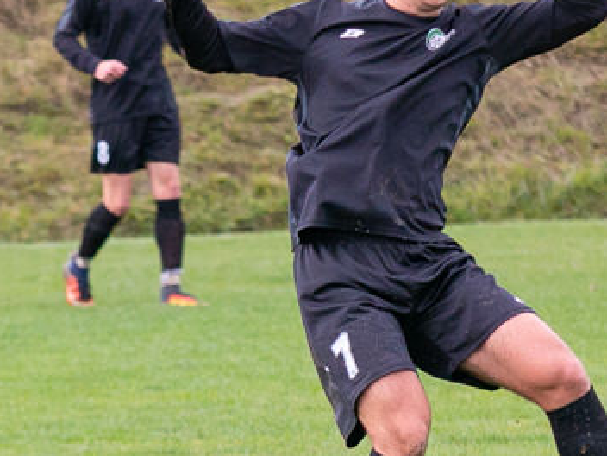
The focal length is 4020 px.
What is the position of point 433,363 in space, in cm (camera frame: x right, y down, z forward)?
(35, 36, 1082)

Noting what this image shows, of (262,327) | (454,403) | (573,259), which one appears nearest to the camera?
(454,403)

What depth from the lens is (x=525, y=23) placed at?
11.2m

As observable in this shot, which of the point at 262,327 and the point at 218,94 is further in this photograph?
the point at 218,94

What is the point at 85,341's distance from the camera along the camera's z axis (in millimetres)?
24116

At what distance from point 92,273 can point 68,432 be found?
14.7 metres

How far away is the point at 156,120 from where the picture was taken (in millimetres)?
27501

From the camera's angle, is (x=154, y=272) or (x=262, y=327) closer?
(x=262, y=327)

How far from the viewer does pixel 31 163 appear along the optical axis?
46253mm

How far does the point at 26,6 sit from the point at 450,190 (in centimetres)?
833

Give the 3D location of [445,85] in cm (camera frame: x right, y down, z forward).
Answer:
(39, -39, 1110)

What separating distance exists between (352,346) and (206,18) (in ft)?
3.88

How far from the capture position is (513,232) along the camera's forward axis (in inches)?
1510

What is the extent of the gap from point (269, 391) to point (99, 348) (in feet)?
11.3

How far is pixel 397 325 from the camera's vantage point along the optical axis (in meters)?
10.6

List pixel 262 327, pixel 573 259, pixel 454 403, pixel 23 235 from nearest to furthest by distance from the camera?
pixel 454 403 → pixel 262 327 → pixel 573 259 → pixel 23 235

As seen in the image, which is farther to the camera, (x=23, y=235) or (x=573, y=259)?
(x=23, y=235)

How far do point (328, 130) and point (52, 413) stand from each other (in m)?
8.38

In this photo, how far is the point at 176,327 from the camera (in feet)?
82.3

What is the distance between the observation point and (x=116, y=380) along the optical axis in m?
21.0

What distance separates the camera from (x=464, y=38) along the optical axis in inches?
442

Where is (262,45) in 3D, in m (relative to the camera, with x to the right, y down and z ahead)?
(-0.11, -0.51, 11.18)

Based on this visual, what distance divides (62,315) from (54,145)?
20.2m
